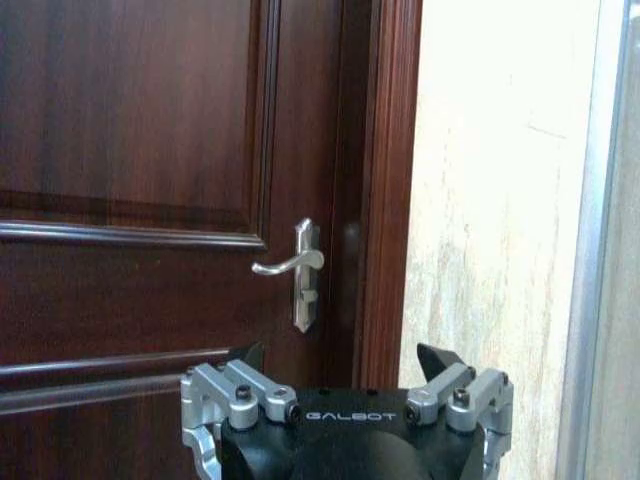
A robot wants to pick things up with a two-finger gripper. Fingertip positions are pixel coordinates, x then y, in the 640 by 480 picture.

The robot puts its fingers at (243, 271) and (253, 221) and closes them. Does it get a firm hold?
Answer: No

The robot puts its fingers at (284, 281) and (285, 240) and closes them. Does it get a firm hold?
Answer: Yes

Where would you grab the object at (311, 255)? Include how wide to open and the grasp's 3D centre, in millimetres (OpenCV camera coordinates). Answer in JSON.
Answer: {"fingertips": [[283, 247], [284, 275]], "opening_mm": 35, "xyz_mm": [-68, 23, 532]}

